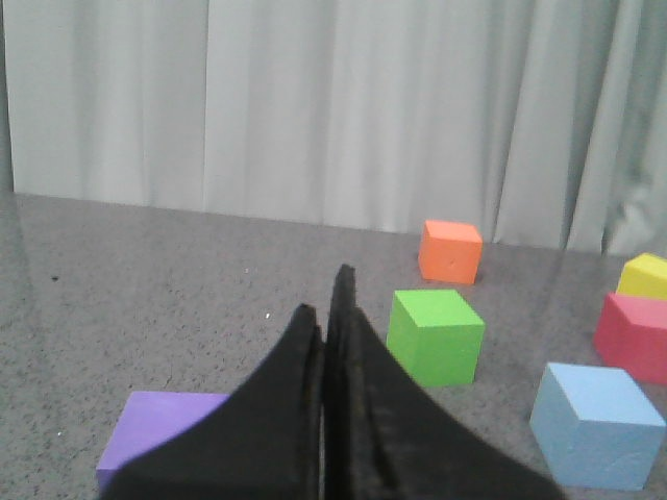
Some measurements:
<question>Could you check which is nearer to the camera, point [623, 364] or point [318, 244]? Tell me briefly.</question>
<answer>Point [623, 364] is in front.</answer>
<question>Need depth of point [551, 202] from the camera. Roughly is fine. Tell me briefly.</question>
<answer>It's roughly 0.75 meters from the lens.</answer>
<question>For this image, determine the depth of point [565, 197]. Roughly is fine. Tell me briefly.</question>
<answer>The depth is 0.75 meters.</answer>
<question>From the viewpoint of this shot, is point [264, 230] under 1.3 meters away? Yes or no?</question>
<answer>yes</answer>
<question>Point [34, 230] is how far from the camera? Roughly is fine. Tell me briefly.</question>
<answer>Around 0.66 meters.</answer>
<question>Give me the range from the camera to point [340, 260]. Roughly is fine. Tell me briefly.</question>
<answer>0.66 meters, roughly.</answer>
